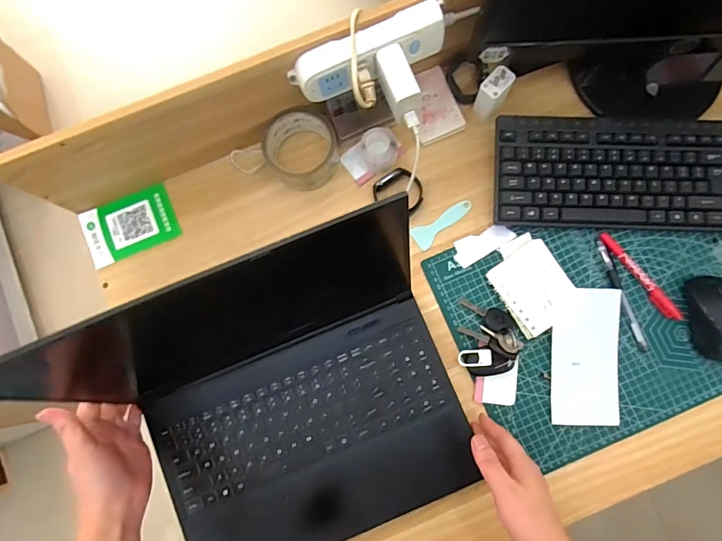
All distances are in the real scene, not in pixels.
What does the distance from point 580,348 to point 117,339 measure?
559 millimetres

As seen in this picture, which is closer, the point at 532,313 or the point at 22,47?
the point at 532,313

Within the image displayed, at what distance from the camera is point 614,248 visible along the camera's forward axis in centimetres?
51.4

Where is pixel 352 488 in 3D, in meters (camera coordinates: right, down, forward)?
(-0.009, 0.263, 0.488)

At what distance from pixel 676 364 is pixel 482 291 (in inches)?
10.01

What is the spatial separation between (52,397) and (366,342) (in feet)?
1.060

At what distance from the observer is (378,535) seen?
48.3 cm

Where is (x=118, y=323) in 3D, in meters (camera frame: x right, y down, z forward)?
(-0.285, 0.064, 0.503)

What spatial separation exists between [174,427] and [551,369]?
1.520 ft

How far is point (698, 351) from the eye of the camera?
0.489 meters

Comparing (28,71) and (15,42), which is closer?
(28,71)

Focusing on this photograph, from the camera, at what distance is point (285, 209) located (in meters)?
0.559

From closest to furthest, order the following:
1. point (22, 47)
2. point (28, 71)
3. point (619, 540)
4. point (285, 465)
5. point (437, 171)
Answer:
point (285, 465)
point (437, 171)
point (619, 540)
point (28, 71)
point (22, 47)

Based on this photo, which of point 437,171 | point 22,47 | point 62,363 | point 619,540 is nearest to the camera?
point 62,363

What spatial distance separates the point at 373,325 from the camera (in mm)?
509

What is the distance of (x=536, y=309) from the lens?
1.652 ft

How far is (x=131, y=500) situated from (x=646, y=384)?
0.585 m

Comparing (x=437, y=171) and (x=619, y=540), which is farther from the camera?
(x=619, y=540)

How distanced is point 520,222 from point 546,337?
148 millimetres

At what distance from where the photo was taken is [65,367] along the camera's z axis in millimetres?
419

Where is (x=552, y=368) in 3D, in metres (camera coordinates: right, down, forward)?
(0.238, 0.122, 0.497)

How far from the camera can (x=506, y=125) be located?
52.6 cm

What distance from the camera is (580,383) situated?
0.490 m
